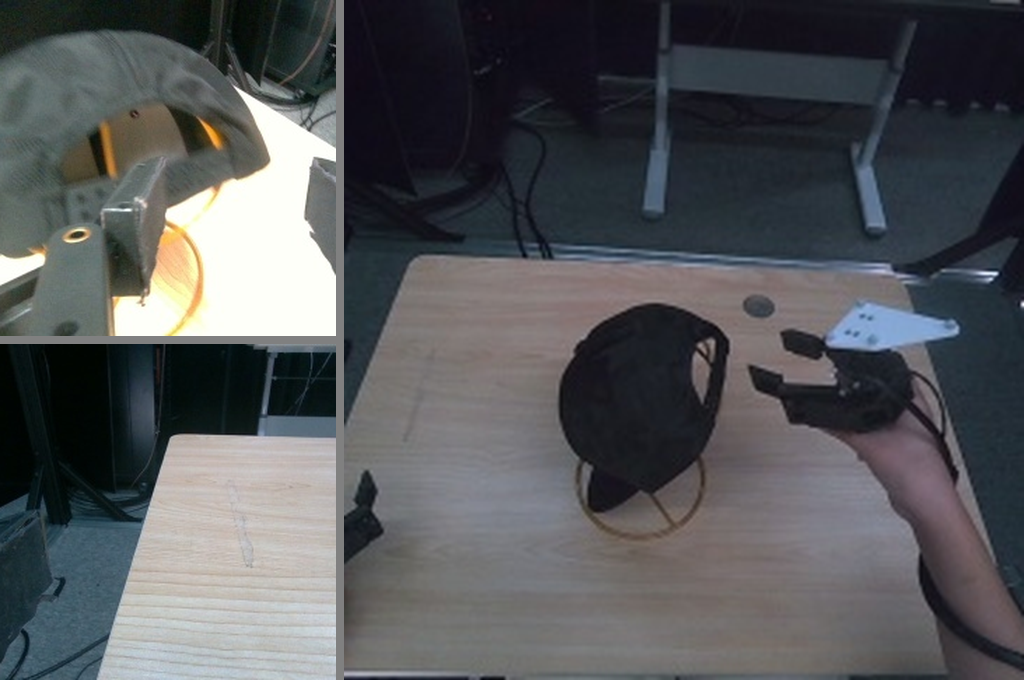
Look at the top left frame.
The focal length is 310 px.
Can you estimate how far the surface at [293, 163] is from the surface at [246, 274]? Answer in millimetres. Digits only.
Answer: 208
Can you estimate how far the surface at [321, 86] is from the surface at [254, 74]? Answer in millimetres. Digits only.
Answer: 483
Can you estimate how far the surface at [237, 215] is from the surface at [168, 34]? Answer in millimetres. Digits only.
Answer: 1446
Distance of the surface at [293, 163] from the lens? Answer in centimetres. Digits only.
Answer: 45.5
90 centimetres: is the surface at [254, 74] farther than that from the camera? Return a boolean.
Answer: True
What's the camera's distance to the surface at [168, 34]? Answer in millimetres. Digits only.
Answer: 1612
